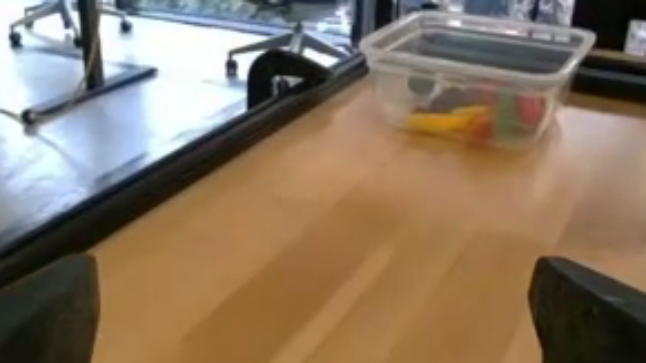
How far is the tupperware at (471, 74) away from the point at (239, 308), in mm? 281 mm
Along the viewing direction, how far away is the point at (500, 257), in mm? 445 mm
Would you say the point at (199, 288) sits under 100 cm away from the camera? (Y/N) Y
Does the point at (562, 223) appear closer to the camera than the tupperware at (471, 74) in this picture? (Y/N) Y
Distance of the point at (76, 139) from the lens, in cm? 270.3 cm
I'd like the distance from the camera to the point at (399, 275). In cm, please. 42.1 cm
